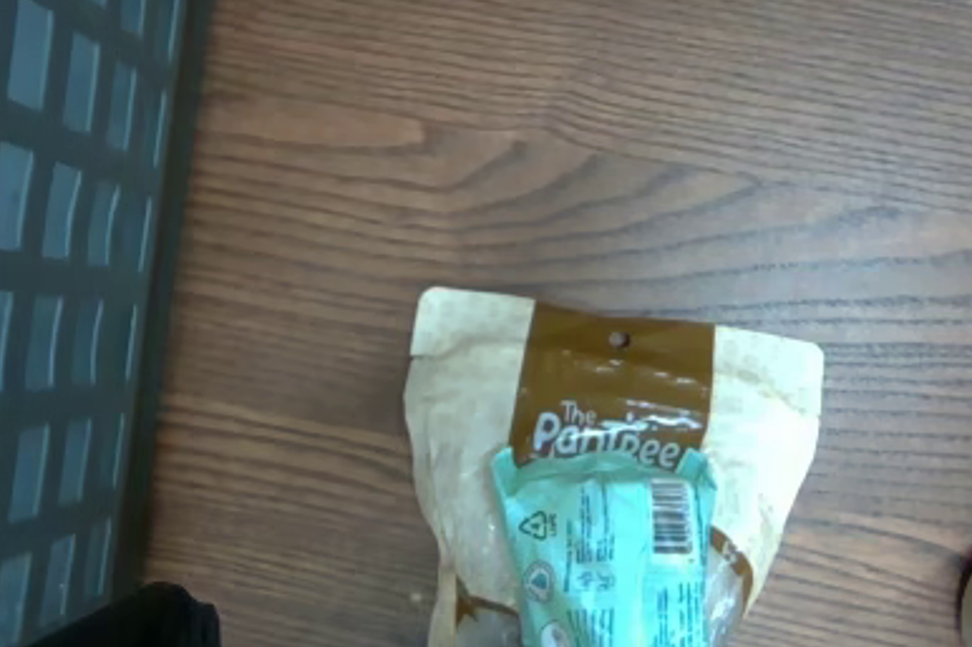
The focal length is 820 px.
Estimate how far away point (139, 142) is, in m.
0.258
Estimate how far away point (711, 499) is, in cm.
28.3
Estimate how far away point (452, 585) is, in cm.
30.1
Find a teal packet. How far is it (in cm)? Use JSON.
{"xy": [605, 514], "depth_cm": 26.6}
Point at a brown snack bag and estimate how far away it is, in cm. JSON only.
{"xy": [555, 381], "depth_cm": 29.2}
